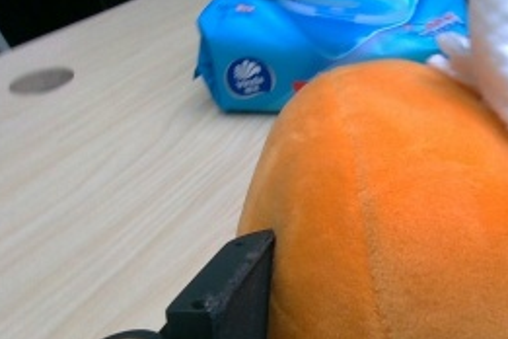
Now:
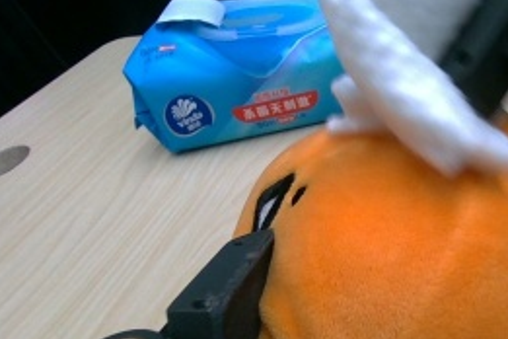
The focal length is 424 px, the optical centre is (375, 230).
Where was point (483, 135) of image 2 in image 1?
moved
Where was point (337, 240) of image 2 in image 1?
[470, 222]
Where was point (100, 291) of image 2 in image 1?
[133, 227]
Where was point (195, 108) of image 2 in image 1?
[258, 72]
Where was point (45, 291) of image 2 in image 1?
[77, 215]
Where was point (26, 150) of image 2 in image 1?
[69, 74]
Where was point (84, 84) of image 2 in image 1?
[136, 23]
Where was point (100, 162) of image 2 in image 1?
[145, 103]
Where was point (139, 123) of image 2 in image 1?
[197, 74]
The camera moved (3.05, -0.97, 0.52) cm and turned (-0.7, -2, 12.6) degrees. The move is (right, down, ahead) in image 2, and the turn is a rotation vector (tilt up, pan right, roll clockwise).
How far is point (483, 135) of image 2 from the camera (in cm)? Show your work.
In image 1: it moved, so can't triangulate
Estimated depth ≈ 8.2 cm
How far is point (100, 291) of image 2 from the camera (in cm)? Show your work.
In image 1: (133, 227)
Lens distortion: small
Corrected for the turn = (133, 227) rotated by (0.7, 2, -12.6) degrees = (157, 272)
Disparity in x = 157 − 100 = 57 px
Pixels from centre = 157 − 375 = -218 px
Depth = (focal length × move right − pixels from centre × move ahead) / disparity = (424 × 3.05 − (-218) × 0.52) / 57 = (1293.2 − (-113.36)) / 57 = 1406.56 / 57 = 24.7 cm
